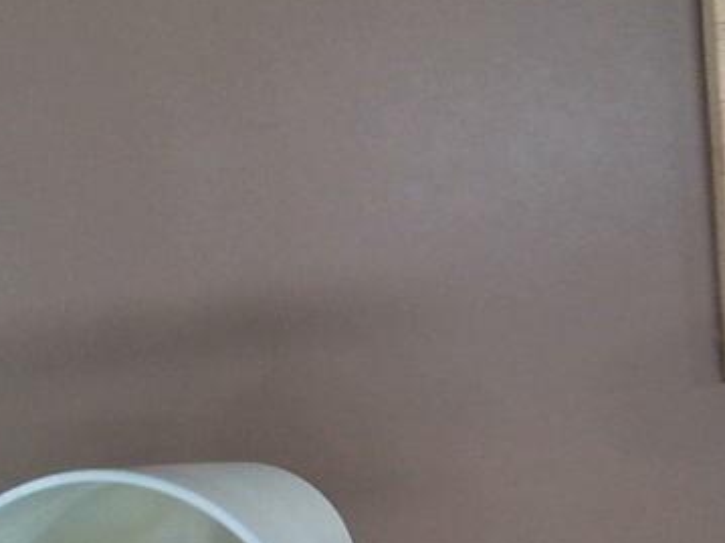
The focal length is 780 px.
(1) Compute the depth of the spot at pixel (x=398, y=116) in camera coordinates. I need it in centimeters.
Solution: around 41.0 cm
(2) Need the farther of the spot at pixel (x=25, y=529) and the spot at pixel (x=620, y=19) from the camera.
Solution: the spot at pixel (x=620, y=19)
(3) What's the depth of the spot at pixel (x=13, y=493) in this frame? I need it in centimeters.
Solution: around 14.3 cm
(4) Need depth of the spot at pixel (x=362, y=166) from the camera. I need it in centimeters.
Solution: around 41.2 cm
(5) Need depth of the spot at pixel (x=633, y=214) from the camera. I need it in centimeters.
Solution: around 41.0 cm
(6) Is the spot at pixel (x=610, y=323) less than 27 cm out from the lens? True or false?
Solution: false
